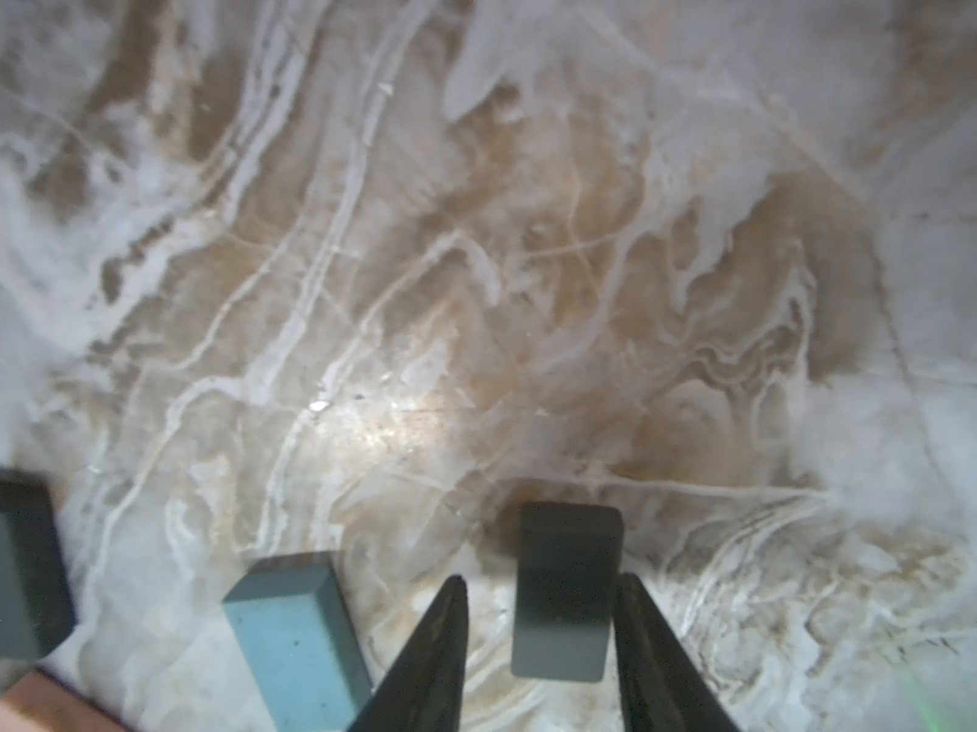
To line the hand up with the blue-grey eraser @ <284, 605>, how far left or right, and how far up or down? Round it. -> That's 6 cm to the left and 1 cm down.
Which way should you move, and how far in each direction, so you point directly at the dark grey rectangular rubber block @ <578, 629>? Round it. -> 1 cm to the right and 1 cm down should do it.
depth of the blue-grey eraser @ <284, 605>
Round it. -> About 10 cm from the camera.
